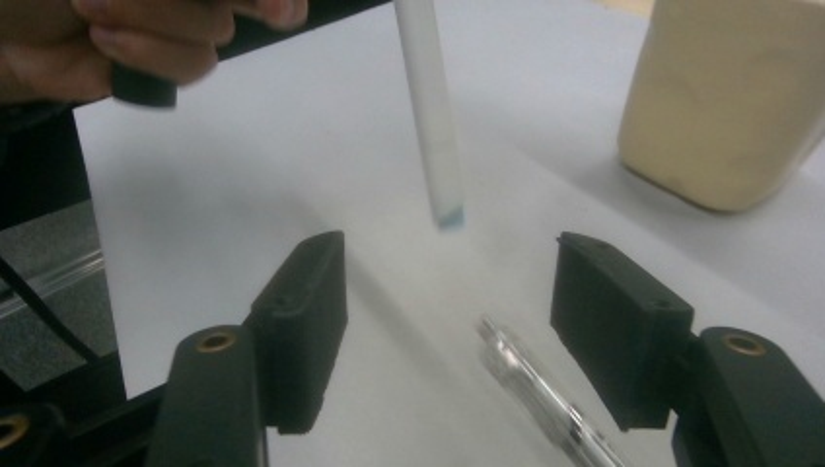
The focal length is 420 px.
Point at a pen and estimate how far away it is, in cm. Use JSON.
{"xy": [565, 427], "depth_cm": 16.8}
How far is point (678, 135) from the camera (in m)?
0.221
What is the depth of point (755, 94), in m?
0.183
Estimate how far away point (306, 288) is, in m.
0.075
